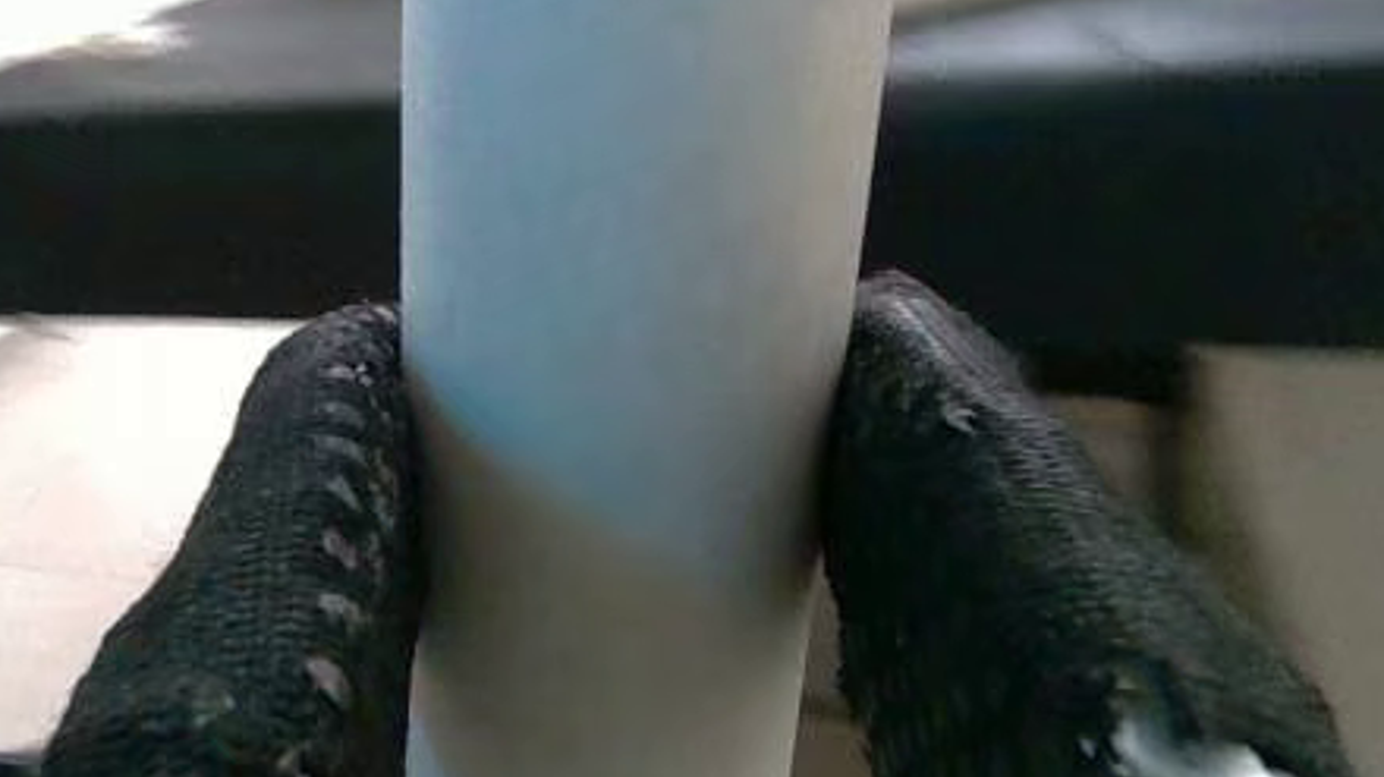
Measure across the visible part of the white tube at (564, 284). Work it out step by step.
Real span ≈ 2.9 cm
Opposite edges: (407, 283), (850, 287)
Apparent span = √((850 − 407)² + (287 − 283)²) = 443 px
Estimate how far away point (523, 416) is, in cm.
8.0
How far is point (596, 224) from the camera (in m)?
0.075
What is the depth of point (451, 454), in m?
0.084
